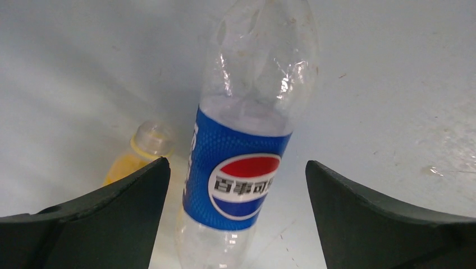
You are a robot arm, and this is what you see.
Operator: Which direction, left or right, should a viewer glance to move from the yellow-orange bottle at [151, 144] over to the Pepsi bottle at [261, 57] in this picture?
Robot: right
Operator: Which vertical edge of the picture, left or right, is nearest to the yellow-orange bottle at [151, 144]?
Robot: left
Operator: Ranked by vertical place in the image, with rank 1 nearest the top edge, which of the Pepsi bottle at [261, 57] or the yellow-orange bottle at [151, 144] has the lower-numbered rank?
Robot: the Pepsi bottle
